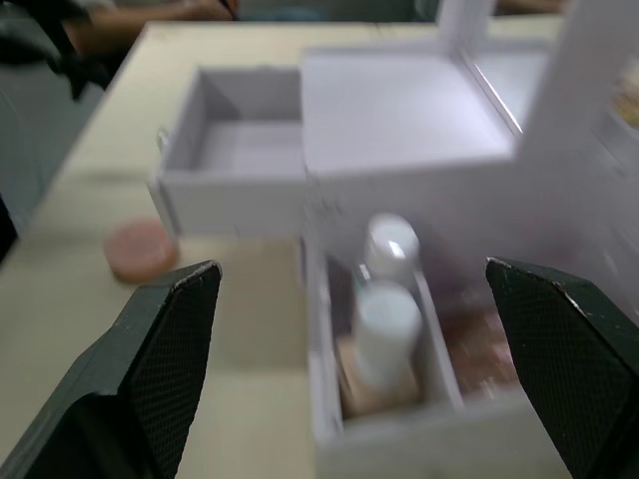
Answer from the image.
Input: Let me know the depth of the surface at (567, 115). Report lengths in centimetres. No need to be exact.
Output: 19 cm
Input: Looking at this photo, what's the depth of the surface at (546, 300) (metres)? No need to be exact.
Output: 0.08 m
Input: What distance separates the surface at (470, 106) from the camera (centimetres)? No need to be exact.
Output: 25 cm
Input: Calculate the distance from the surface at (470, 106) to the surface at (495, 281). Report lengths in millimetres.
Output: 179 mm
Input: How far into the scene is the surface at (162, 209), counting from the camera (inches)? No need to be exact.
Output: 9 in
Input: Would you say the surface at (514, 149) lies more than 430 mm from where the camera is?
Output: nope
